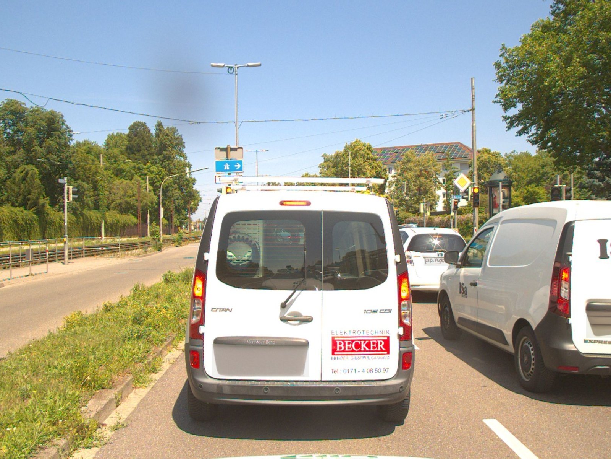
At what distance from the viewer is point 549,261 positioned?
227 inches

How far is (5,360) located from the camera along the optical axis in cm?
643

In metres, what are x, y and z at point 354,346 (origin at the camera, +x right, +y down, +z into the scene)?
(0.35, 0.79, 4.39)

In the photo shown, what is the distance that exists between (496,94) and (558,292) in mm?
38011

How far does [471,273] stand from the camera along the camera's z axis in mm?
7835

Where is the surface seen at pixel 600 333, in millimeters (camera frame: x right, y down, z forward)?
(2569, 864, 5422)

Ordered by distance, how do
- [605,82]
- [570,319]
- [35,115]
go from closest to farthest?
1. [570,319]
2. [605,82]
3. [35,115]

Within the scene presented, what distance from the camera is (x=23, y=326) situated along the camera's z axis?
9.72 m

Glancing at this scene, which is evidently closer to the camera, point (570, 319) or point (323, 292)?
point (323, 292)

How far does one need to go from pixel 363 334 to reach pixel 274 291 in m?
0.70

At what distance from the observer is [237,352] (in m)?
4.29

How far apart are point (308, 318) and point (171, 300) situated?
6.89 m

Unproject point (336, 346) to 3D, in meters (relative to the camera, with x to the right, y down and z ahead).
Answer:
(0.22, 0.79, 4.38)

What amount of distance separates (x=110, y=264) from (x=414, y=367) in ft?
82.8

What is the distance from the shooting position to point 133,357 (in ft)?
20.8

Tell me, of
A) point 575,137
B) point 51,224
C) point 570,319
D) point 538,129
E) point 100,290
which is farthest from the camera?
point 51,224

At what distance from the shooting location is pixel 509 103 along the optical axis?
40881 millimetres

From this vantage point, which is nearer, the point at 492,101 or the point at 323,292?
the point at 323,292

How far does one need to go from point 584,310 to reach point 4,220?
5058 cm

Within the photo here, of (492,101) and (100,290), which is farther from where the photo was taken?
(492,101)

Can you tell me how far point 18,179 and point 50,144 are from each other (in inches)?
402

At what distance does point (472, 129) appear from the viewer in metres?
40.8

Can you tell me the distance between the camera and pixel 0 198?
54.0 m
